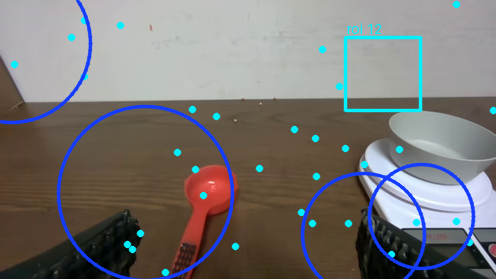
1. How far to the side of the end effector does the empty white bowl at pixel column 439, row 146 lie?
Best guess: 0.267 meters to the right.
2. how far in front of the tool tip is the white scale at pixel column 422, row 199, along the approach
Around 0.151 meters to go.
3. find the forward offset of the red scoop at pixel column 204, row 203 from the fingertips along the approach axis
Around 0.172 meters to go.
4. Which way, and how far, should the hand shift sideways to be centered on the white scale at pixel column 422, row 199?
Approximately 0.193 meters to the right.
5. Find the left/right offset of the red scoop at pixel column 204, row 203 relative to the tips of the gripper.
0.056 meters to the left or so.
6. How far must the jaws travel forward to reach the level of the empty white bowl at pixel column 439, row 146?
The empty white bowl at pixel column 439, row 146: 0.243 meters.
